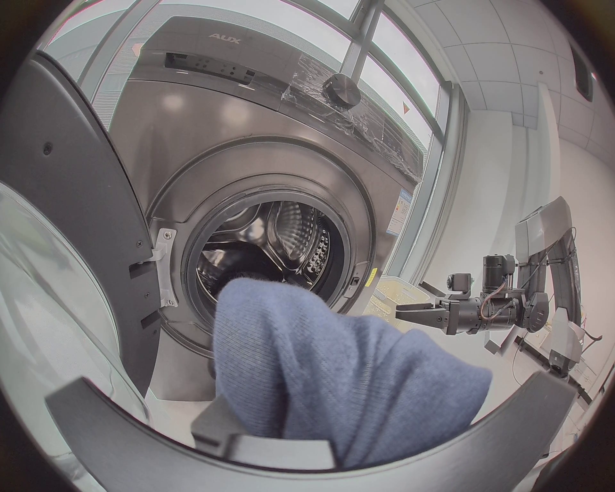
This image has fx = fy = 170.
Q1. How far is point [210, 366] from where the picture was taken?
A1. 28.8 centimetres.

Q2. How far is point [174, 132] from where the picture was taken?
A2. 13.7 centimetres.

Q3. How far is point [261, 188] from where the picture was taken?
A3. 21.6 centimetres.

Q4. How far is point [438, 229] from where the picture was taken?
A4. 167.2 centimetres.

Q5. How far is point [410, 227] from where the picture was taken?
A5. 181.1 centimetres.

